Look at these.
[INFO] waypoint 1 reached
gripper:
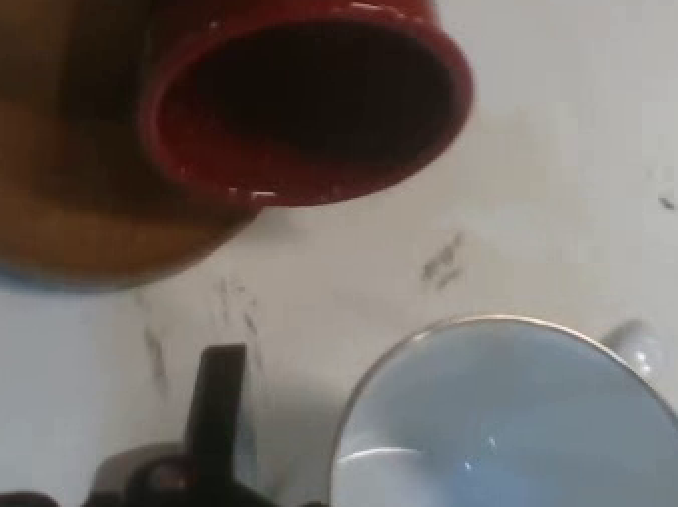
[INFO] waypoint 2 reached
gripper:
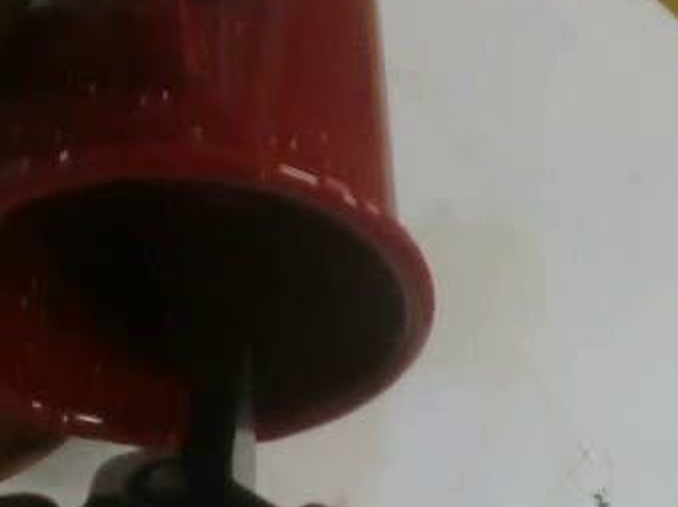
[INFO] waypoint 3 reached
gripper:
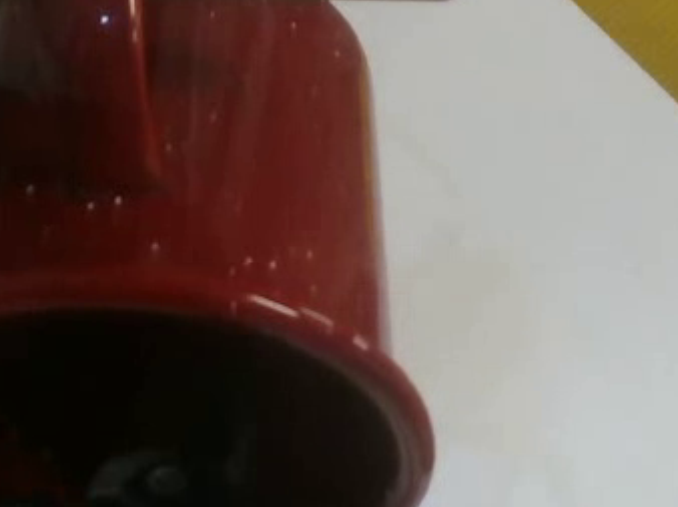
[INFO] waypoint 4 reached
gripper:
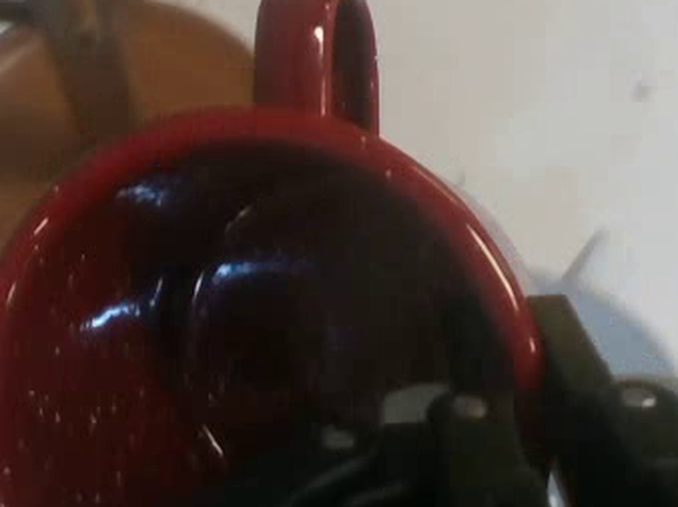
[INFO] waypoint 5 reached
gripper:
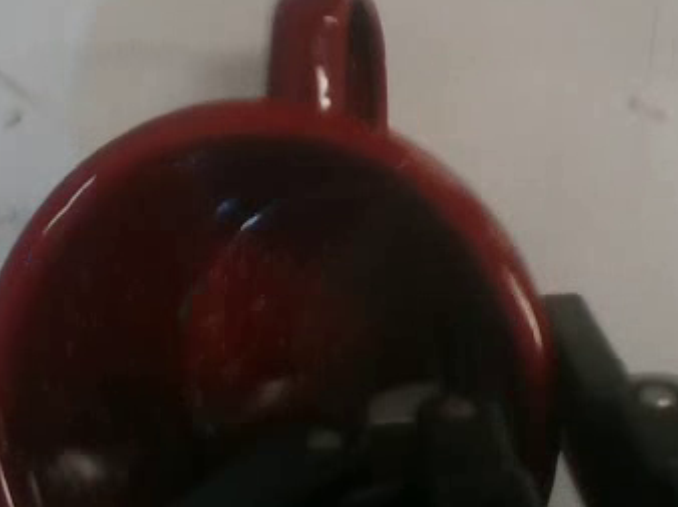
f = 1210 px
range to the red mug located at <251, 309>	23.4 cm
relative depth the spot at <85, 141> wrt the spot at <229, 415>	5.1 cm
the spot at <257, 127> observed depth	18.2 cm
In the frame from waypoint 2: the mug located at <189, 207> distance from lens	28.9 cm
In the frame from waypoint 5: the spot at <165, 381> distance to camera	22.7 cm
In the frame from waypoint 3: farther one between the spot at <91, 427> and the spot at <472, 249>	the spot at <472, 249>
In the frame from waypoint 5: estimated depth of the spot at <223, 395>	23.2 cm
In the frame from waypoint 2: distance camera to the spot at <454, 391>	36.4 cm
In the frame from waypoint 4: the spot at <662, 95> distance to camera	53.4 cm
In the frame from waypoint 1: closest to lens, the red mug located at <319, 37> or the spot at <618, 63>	the red mug located at <319, 37>
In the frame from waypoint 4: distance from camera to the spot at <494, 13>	54.2 cm
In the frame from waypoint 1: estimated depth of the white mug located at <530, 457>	37.4 cm
